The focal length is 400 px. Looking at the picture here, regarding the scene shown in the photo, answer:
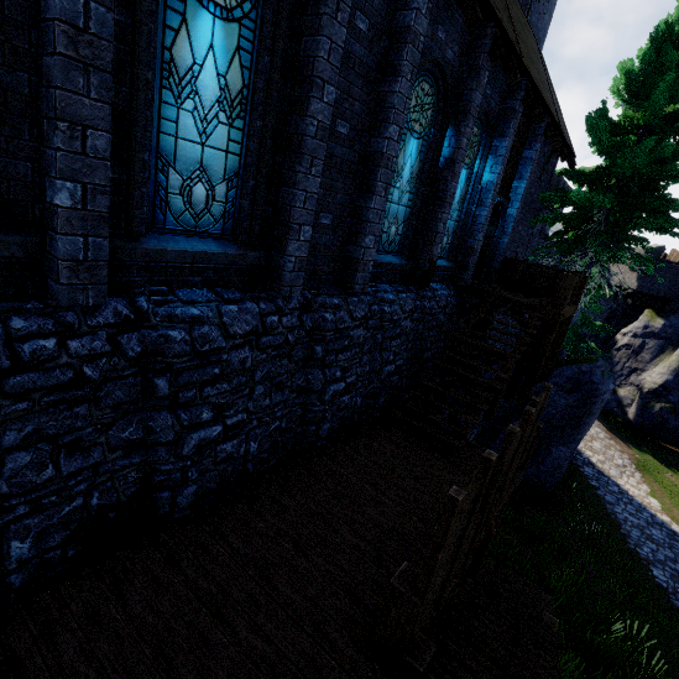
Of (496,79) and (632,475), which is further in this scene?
(632,475)

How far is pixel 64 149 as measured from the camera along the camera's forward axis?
3.55m

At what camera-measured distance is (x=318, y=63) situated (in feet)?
17.6

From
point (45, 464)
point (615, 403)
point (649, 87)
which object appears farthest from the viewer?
point (615, 403)

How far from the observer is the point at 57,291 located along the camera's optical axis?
3.96m

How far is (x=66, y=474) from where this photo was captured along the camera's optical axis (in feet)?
14.0

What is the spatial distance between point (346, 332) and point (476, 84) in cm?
638

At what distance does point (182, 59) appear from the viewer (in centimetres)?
450

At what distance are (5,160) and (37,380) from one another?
6.60ft

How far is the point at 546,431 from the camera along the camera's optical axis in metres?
14.7

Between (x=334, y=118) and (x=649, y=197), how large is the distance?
13080mm

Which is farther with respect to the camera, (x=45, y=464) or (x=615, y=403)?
(x=615, y=403)

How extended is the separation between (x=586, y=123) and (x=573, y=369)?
905 centimetres

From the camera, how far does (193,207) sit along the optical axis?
17.0 feet

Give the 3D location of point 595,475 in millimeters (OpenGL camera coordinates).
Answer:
(12451, -6616, -18946)

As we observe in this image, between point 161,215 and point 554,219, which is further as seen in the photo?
point 554,219

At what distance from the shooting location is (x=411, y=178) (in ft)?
29.4

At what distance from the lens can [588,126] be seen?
1442 cm

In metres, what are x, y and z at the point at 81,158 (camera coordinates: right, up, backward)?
(-2.36, 1.65, -3.67)

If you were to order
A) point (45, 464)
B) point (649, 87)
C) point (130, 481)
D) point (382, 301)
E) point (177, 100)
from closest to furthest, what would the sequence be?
point (45, 464) → point (177, 100) → point (130, 481) → point (382, 301) → point (649, 87)

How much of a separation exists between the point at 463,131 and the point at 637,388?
26195mm

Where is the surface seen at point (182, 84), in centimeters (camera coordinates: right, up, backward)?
(-180, 292, -459)

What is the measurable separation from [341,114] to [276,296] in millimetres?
3189
